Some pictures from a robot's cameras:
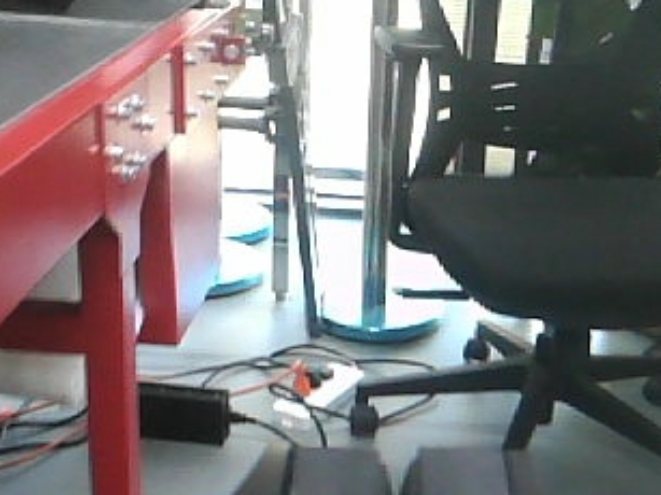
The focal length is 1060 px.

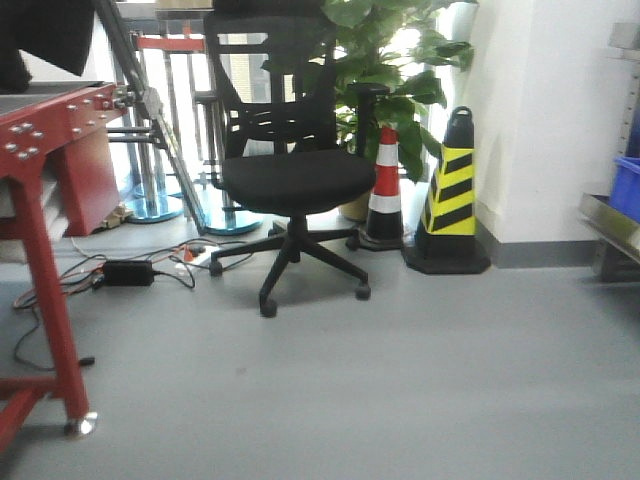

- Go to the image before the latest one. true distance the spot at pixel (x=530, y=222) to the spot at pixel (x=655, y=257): 0.20 m
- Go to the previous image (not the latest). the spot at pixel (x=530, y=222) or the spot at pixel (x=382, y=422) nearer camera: the spot at pixel (x=530, y=222)
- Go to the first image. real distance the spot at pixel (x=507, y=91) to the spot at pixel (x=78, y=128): 1.15 m
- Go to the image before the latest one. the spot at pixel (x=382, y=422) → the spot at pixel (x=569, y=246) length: 0.58 m
